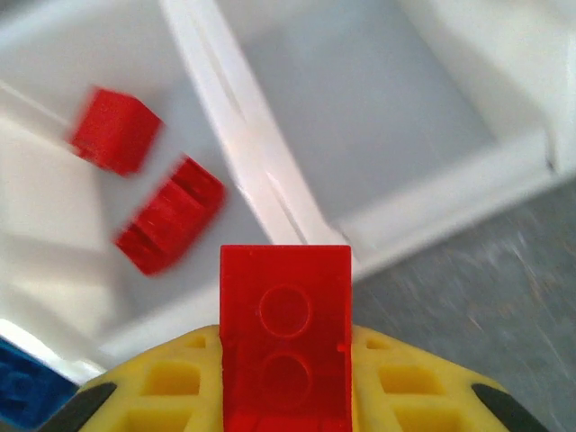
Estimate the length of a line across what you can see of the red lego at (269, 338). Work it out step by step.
Physical size ≈ 2.8 cm
Endpoints: (220, 338), (350, 338)
Apparent size = 350 - 220 = 130 px
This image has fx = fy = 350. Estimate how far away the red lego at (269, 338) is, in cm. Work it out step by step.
Distance = focal length * physical size / apparent size = 350 * 2.8 / 130 = 7.5 cm
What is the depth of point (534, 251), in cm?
16.7
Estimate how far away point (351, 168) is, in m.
0.20
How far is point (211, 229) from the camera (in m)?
0.20
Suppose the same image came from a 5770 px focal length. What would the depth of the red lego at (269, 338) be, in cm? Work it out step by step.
Distance = focal length * physical size / apparent size = 5770 * 2.8 / 130 = 124.3 cm
